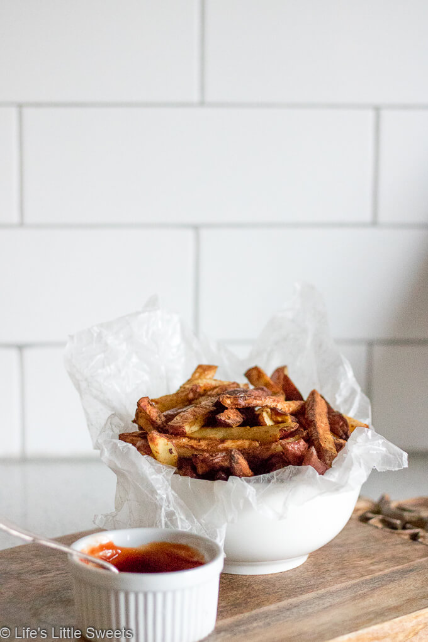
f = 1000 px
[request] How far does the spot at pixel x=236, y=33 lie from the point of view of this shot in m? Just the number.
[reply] 0.900
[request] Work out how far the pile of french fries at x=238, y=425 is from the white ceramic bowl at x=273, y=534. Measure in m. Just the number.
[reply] 0.069
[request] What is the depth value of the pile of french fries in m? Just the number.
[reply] 0.612
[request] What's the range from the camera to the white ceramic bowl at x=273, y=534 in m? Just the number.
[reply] 0.590
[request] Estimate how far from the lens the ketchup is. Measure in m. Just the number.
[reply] 0.559
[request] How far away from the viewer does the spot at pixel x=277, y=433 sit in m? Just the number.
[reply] 0.586
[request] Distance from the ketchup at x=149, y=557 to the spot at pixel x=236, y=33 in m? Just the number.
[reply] 0.523
